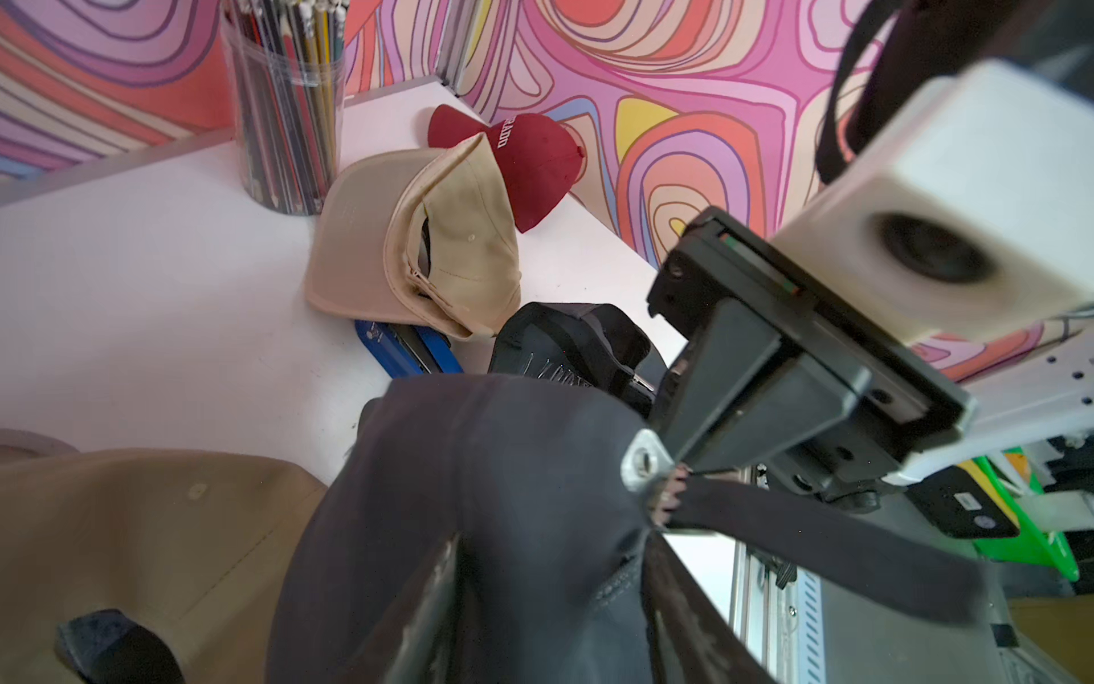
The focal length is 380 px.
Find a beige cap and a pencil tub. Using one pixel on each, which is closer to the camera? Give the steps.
Beige cap: pixel (366, 281), depth: about 35.5 cm
Pencil tub: pixel (286, 65), depth: about 29.1 cm
Comparison: 29.1 < 35.5
Answer: pencil tub
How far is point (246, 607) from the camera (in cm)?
23.2
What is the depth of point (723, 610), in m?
0.396
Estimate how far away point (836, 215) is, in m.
0.069
